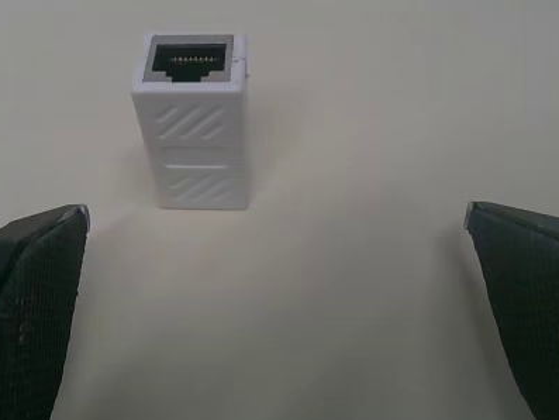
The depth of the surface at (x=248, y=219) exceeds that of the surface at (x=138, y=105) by 2.6 centimeters.
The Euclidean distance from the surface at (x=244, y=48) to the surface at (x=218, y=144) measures 2.1 centimeters.
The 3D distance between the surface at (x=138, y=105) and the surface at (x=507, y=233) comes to 7.2 centimeters.
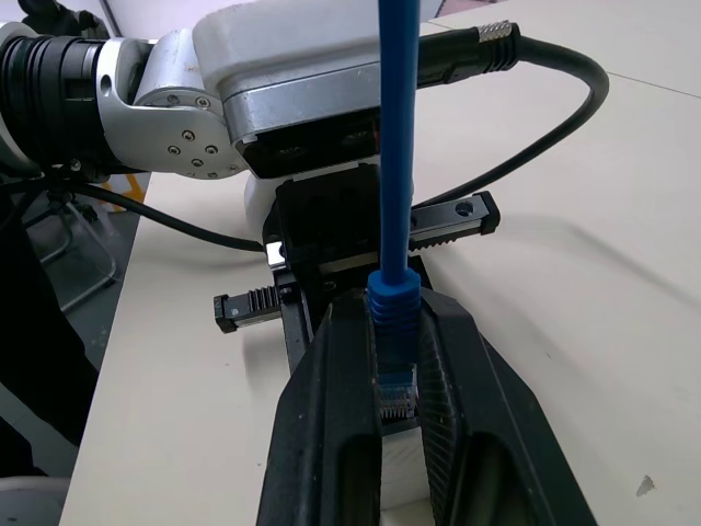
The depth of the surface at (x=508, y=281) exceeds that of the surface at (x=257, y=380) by 2.9 centimeters.
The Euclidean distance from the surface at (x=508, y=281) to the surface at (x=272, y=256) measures 12.2 centimeters.
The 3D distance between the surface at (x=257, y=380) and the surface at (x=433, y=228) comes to 9.4 centimeters.
